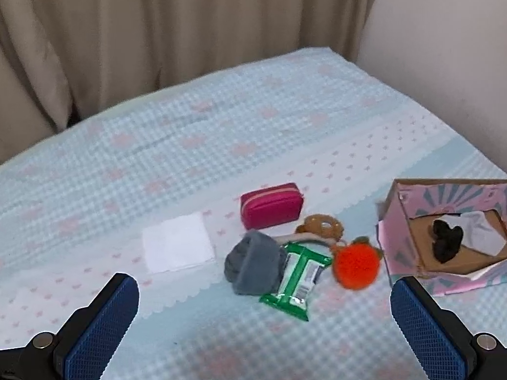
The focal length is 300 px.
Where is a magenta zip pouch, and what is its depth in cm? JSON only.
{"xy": [271, 205], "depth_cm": 48.9}
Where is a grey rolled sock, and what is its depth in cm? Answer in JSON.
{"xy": [253, 263], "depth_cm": 41.4}
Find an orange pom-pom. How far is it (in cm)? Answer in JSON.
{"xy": [356, 265], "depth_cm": 43.7}
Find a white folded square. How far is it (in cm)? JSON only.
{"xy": [178, 248], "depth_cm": 48.7}
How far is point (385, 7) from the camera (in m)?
0.88
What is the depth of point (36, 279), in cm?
41.7
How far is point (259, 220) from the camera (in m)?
0.50
